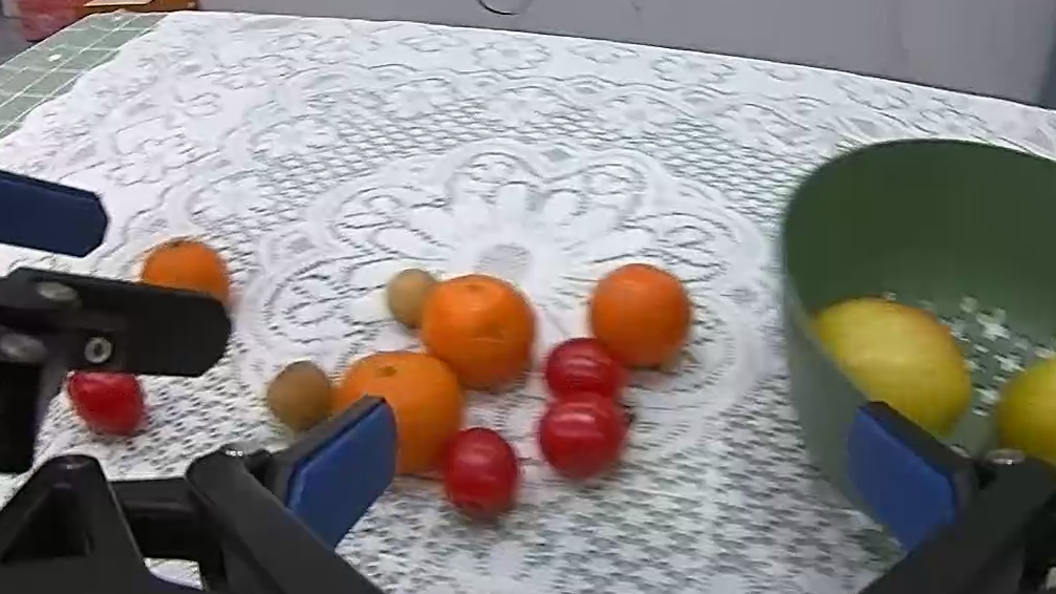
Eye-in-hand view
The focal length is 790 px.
I'd like to know the width of the orange at pixel (476, 319).
roughly 0.045 meters
Taking depth into account, what's the distance between the orange at pixel (476, 319) and the tomato at pixel (481, 466)?
roughly 0.062 meters
What's the camera's distance to the tomato at pixel (481, 466)?
roughly 0.251 meters
